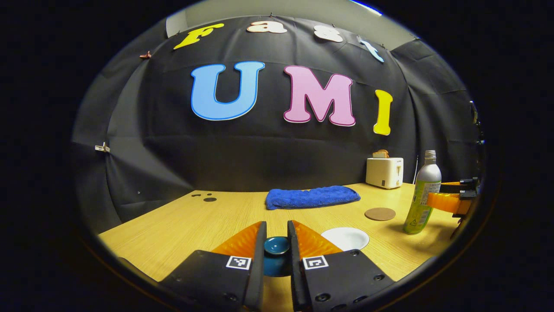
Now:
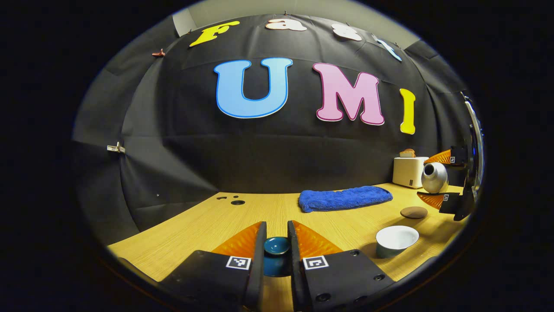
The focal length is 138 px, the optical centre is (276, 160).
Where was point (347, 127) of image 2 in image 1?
[316, 128]
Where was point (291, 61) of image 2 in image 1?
[263, 65]
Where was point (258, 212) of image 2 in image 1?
[227, 209]
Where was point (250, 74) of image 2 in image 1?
[223, 78]
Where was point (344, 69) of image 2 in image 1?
[317, 71]
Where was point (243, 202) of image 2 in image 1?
[215, 199]
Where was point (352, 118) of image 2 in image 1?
[320, 119]
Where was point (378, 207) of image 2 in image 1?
[343, 207]
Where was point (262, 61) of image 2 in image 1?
[236, 65]
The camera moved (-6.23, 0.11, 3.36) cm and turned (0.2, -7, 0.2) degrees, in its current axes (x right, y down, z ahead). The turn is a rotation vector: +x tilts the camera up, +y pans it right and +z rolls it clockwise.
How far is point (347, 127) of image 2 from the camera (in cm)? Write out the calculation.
In image 1: (316, 128)
Lens distortion: too large to triangulate
Depth by eye ≈ 54.0 cm
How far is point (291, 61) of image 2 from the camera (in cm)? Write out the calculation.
In image 1: (263, 65)
Lens distortion: too large to triangulate
Depth by eye ≈ 46.4 cm
